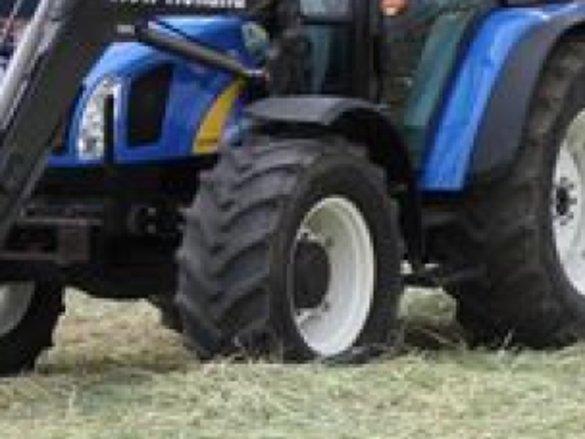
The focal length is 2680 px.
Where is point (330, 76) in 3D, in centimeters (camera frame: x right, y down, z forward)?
(14, -55, 1035)

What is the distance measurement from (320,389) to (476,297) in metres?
1.84

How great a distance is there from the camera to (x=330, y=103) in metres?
9.82

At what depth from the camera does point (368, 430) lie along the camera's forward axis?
27.6 ft

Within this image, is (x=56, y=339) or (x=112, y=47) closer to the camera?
(x=112, y=47)

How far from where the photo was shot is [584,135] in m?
11.3

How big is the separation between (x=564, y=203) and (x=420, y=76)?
3.25 ft

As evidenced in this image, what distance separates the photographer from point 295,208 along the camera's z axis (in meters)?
9.44

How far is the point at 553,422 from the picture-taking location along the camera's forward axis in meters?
8.61

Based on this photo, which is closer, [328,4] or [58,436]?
[58,436]

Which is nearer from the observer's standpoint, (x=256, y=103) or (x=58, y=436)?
(x=58, y=436)

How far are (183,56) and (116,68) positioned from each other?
262 mm

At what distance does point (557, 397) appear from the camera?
9.17 meters

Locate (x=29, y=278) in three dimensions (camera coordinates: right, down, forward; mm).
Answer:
(-957, 215, 9910)

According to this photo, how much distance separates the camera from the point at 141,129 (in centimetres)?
982

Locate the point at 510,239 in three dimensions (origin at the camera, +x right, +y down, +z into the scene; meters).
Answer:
(0.85, 0.08, 10.50)

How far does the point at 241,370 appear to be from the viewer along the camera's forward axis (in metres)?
9.20

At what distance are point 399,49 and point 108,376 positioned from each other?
1.71 metres

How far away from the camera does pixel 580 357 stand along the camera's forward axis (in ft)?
33.8

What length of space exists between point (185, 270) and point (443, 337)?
201 cm

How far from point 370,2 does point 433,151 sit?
639 mm
